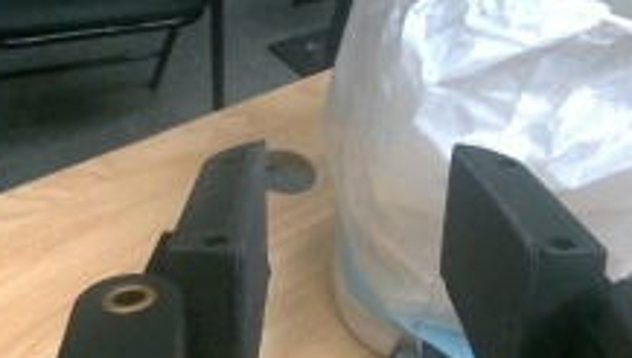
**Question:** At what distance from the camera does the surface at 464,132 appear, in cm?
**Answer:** 22.5 centimetres.

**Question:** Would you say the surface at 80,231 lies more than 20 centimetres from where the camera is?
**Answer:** Yes.

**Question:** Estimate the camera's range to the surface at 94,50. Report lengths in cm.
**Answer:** 152.8 centimetres.

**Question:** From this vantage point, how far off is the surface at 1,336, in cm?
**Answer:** 34.5 centimetres.

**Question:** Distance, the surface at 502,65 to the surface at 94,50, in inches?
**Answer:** 58.0 inches.

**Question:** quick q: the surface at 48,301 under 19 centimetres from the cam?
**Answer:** No.

